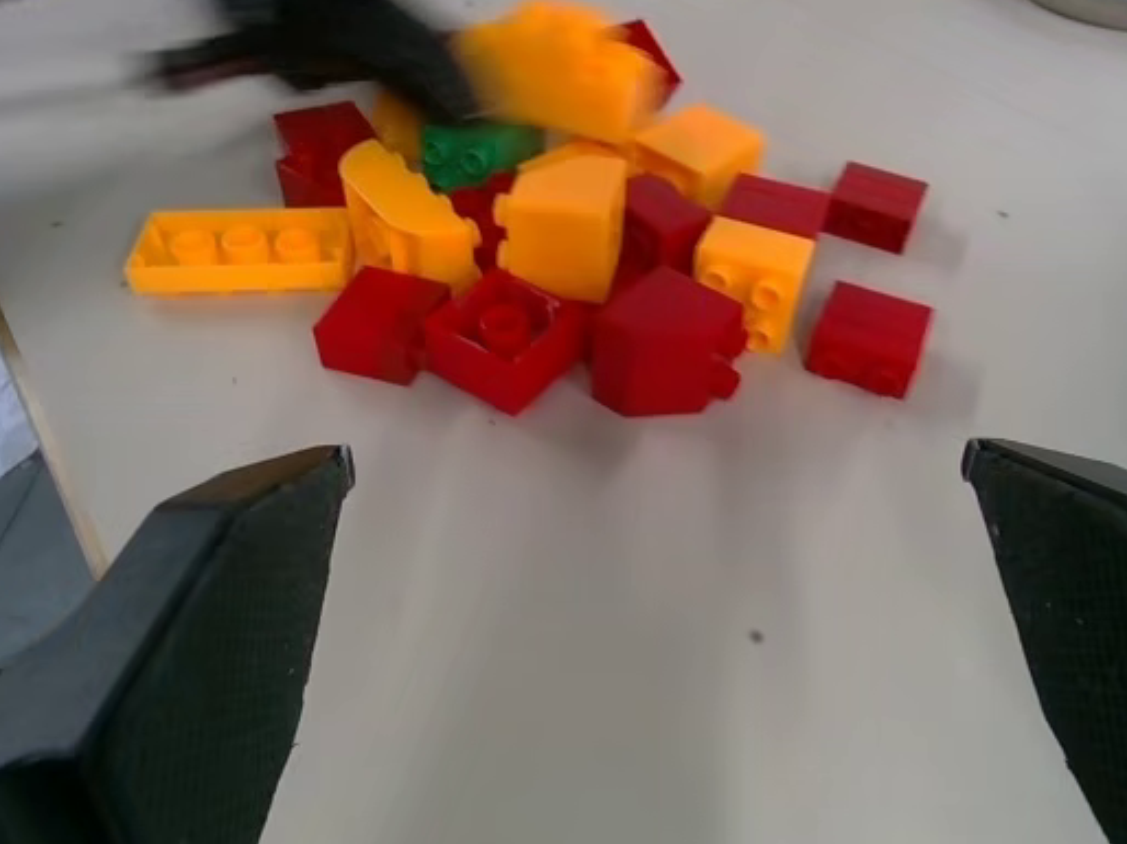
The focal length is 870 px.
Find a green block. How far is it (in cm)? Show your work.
Position in the image: (468, 154)
Edges: (424, 159), (536, 155)
Size in pixels = √((536 − 424)² + (159 − 155)²) = 112 px
Physical size ≈ 3.7 cm
Depth = focal length × physical size ÷ size in pixels = 870 × 3.7 ÷ 112 = 28.7 cm
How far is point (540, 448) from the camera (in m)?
0.235
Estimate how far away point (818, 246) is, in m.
0.305
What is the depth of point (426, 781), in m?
0.170
